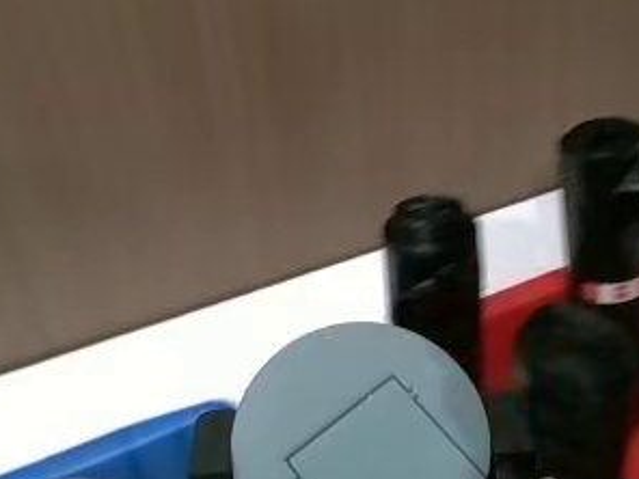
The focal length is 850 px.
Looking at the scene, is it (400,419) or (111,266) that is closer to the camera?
(400,419)

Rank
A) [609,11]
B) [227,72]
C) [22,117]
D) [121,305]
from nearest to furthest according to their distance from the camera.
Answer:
[22,117] → [227,72] → [121,305] → [609,11]

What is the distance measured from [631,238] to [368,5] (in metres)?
0.21

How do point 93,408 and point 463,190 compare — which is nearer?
point 93,408

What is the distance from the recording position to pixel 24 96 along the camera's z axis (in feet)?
1.48

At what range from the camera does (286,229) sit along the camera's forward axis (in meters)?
0.56

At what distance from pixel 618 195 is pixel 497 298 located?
96 millimetres

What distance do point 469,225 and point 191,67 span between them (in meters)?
0.20

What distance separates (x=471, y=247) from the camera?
36.2cm

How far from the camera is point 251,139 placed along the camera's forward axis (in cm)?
52.0

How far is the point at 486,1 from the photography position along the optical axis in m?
0.54

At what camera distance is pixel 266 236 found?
0.56 meters

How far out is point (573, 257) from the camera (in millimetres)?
417

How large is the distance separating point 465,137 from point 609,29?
130 millimetres

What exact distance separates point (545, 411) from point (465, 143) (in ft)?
1.09

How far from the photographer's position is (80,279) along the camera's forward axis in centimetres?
51.7

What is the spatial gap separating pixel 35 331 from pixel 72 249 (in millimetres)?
58

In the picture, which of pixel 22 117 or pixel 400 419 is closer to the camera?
pixel 400 419

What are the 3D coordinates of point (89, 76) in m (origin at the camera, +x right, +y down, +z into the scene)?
(-0.126, -0.089, 0.459)

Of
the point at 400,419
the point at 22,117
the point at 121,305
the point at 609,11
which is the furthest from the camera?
the point at 609,11

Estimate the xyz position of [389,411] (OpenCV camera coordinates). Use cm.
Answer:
(1.4, 3.3, 16.7)

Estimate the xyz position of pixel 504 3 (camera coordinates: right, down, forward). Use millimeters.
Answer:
(121, -155, 544)

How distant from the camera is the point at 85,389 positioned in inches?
20.29
